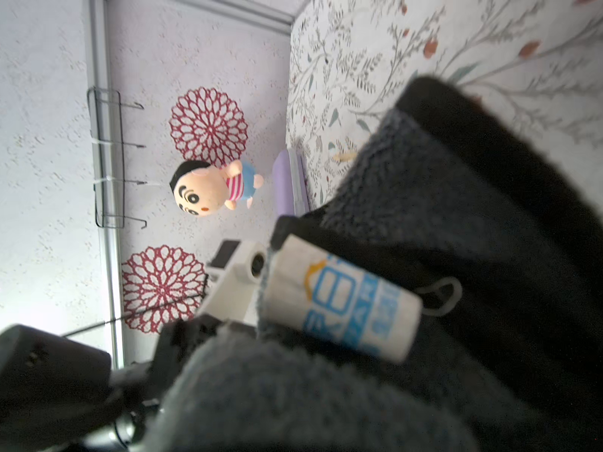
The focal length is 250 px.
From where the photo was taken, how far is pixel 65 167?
49.8 cm

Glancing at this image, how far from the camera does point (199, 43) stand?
54.5 centimetres

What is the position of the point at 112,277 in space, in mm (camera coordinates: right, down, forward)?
(-405, 103, 552)

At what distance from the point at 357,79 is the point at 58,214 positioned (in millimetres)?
606

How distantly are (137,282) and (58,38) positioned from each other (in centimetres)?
46.3

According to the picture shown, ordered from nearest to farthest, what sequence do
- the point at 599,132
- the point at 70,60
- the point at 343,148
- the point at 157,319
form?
1. the point at 599,132
2. the point at 343,148
3. the point at 70,60
4. the point at 157,319

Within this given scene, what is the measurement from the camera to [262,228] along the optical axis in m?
0.685

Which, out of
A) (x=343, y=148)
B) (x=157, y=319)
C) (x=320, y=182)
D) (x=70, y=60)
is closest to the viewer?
(x=343, y=148)

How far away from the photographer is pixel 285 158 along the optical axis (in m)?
0.493

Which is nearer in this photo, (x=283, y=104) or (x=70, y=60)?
(x=70, y=60)

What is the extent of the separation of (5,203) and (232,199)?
408 millimetres

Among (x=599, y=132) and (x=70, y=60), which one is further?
(x=70, y=60)

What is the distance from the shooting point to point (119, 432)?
0.573ft

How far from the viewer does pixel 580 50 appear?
13.9cm

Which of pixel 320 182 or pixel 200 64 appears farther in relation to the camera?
pixel 200 64

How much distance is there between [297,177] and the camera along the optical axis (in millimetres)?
480

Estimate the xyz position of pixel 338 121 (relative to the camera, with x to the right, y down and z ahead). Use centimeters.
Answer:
(5.6, -14.6, 37.5)

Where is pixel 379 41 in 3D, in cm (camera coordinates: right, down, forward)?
(9.2, -20.1, 29.0)

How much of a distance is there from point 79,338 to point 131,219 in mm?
287

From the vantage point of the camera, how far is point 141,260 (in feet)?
1.926

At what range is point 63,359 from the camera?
0.163 meters

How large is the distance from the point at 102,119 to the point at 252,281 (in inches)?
19.23

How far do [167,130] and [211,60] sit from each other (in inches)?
6.87
